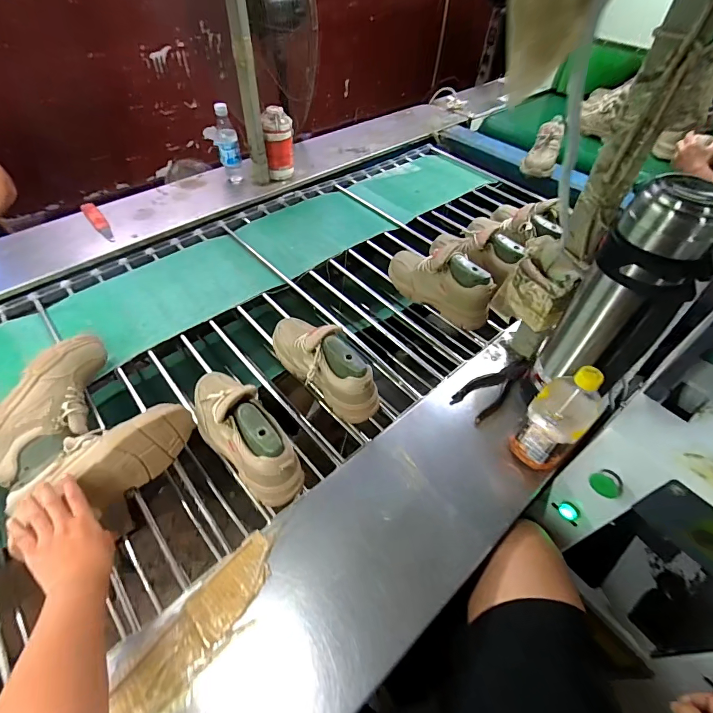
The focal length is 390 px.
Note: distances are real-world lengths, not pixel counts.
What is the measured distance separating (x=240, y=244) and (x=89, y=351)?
540mm

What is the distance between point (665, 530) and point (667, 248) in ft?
1.23

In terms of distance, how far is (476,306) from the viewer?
89.2 centimetres

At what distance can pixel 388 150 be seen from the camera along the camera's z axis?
1607 mm

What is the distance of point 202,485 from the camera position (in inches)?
41.08

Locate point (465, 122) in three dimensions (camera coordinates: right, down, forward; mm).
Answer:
(518, -1111, 1860)

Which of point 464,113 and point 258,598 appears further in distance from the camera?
point 464,113

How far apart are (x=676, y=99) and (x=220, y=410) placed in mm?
715

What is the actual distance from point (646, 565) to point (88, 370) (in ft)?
3.83

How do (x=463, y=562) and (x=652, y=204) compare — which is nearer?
(x=652, y=204)

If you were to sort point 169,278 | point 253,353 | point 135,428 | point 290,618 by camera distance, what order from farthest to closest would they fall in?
1. point 253,353
2. point 169,278
3. point 135,428
4. point 290,618

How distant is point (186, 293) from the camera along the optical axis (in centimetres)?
99.8

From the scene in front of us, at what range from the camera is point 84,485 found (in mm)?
570

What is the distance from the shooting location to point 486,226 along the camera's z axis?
1.09m

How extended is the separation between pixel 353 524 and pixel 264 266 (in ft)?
2.43

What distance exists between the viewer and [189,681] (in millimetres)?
468

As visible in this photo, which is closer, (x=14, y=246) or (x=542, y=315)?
(x=542, y=315)

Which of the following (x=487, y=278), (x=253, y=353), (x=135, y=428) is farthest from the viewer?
(x=253, y=353)

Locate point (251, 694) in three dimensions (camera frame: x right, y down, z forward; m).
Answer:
(-0.124, 0.400, 0.465)

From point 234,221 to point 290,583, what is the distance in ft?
3.42

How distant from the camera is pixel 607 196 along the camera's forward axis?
553 millimetres

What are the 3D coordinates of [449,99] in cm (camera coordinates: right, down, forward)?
(47.1, -129.7, 198.1)

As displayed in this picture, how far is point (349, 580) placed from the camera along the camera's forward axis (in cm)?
53.5
